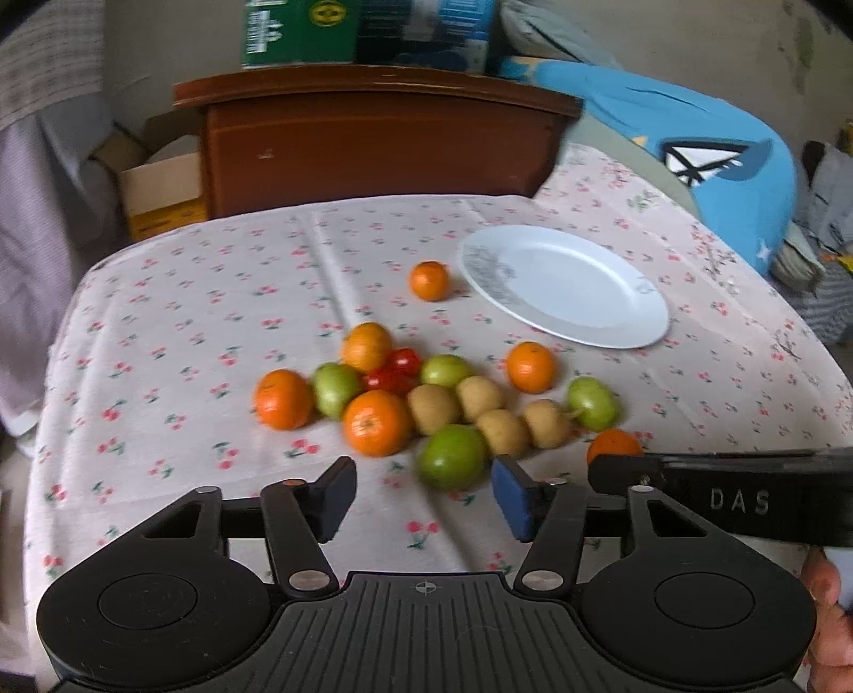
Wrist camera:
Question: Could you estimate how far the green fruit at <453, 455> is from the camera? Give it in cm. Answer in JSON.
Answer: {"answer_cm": 17.5}

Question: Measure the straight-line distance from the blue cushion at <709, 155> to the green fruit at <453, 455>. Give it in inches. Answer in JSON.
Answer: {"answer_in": 15.2}

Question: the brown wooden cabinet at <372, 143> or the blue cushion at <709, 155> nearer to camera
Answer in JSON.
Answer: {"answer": "blue cushion"}

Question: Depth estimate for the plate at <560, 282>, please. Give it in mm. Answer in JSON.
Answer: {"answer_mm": 344}

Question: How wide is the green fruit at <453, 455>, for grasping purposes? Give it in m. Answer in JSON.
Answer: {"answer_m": 0.035}

